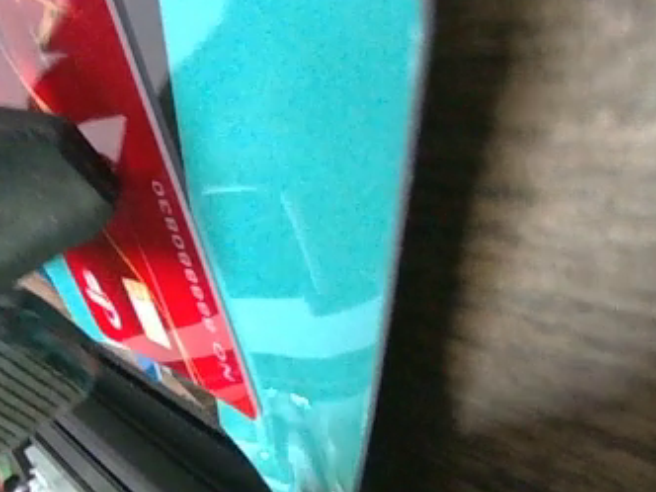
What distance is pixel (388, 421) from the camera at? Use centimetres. I'd estimate 8 cm.
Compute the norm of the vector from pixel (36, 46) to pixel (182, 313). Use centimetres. About 4 cm apart.
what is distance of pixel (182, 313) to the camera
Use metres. 0.10 m.
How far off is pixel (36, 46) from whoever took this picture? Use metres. That's 0.10 m.
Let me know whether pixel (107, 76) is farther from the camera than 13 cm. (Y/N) N
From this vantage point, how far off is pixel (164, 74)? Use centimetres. It's roughly 8 cm from the lens.
